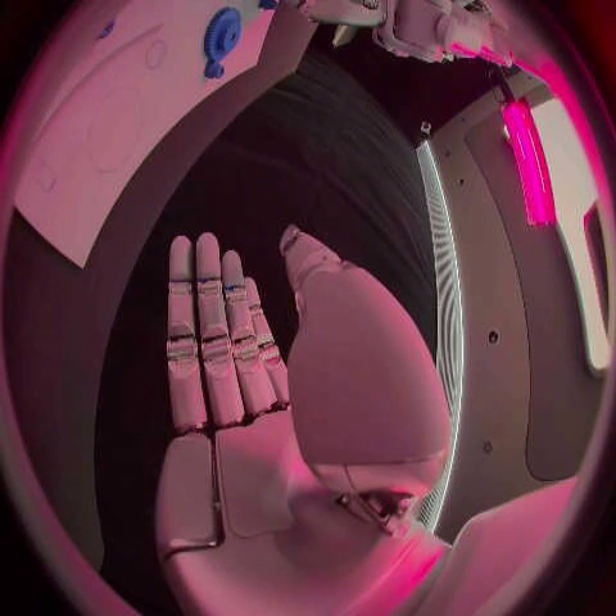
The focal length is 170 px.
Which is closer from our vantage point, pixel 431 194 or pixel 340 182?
pixel 340 182

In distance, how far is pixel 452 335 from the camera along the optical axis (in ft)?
3.393

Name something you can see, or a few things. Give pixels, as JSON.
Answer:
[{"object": "gear", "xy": [222, 25]}]

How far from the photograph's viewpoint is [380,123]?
1.260 meters

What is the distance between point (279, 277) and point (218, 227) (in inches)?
9.58

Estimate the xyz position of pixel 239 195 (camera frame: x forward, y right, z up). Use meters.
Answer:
(0.549, -0.228, 0.325)

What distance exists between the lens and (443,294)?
3.664ft

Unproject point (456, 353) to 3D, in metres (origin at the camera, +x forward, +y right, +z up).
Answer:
(1.003, 1.162, -0.269)

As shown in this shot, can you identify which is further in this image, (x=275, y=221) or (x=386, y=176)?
(x=386, y=176)

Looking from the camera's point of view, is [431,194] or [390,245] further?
[431,194]

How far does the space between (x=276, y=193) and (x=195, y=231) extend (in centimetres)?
32.9

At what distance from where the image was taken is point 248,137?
1.934 feet

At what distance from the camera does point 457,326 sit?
1046 mm

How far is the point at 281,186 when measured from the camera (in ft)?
2.095

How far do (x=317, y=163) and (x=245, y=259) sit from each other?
559mm

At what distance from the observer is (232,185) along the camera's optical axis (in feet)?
1.772

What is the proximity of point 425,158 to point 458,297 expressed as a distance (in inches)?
63.30

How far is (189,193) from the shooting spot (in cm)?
45.9
